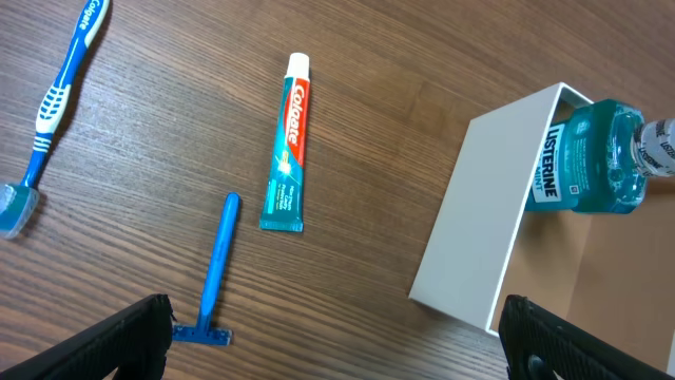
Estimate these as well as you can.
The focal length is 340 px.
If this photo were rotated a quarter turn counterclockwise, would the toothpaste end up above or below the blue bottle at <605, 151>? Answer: Below
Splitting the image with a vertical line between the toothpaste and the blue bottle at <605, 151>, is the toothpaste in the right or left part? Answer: Left
